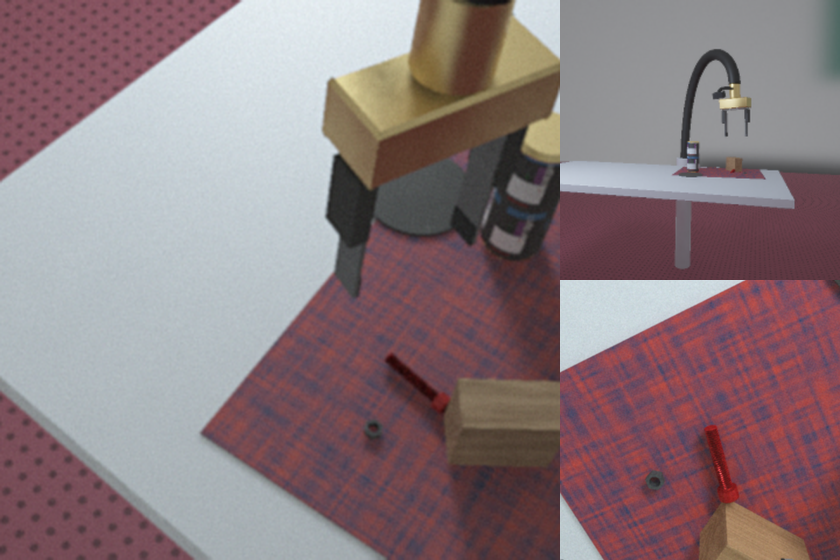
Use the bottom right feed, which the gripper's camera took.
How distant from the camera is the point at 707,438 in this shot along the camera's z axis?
0.319 meters

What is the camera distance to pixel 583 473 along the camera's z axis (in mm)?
342

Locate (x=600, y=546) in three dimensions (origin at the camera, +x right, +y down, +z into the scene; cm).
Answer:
(-8.4, 10.6, 36.5)

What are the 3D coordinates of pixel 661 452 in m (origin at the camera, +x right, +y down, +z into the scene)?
(-0.030, 0.025, 0.334)

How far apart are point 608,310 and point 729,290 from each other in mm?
84

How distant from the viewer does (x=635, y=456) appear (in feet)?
1.102

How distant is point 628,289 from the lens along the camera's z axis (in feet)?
0.969

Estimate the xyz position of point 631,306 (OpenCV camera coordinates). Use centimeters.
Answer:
(-4.7, -7.8, 29.9)

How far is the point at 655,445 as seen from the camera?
1.090 ft

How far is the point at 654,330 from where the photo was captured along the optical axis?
0.302 metres

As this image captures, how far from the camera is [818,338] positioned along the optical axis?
30.1cm

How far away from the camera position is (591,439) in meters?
0.332

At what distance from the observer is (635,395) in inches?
12.55
